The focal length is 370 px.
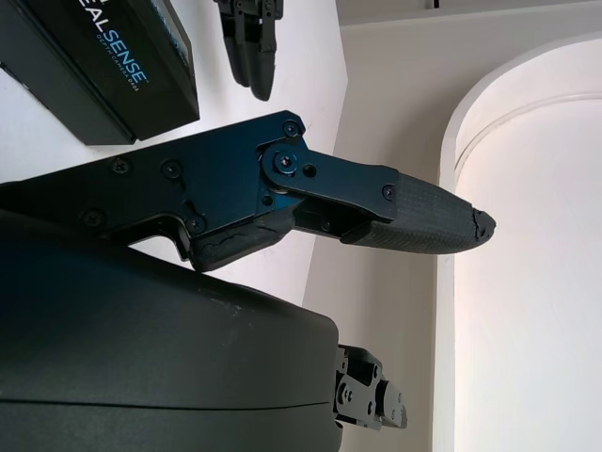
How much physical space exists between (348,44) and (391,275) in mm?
662

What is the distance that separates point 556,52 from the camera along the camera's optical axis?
0.710 meters

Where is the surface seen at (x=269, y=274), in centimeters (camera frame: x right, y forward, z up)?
(-5.9, 55.3, -7.1)

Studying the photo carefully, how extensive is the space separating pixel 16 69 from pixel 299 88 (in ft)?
1.643

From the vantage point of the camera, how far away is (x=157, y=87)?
0.662 ft

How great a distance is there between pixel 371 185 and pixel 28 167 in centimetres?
20.0

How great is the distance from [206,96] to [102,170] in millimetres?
320

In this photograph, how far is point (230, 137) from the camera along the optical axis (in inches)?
3.47

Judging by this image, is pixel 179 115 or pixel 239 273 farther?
pixel 239 273

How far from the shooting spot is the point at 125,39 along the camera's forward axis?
0.580ft

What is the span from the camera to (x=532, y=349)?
23.26 inches

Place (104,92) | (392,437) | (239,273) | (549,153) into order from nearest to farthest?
(104,92)
(239,273)
(392,437)
(549,153)

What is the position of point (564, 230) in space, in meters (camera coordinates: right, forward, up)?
(0.460, 0.658, -0.006)

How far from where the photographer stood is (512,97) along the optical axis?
76.6cm

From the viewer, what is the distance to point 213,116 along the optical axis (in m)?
0.383

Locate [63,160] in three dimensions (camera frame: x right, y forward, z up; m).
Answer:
(-0.147, 0.220, 0.040)

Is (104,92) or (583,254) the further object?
(583,254)

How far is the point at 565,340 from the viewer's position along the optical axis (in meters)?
0.585

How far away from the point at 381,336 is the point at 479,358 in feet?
0.537

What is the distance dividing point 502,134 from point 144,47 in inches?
30.65

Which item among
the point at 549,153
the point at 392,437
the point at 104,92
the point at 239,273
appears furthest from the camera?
the point at 549,153

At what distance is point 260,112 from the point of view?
498 mm

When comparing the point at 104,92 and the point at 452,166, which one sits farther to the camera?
the point at 452,166
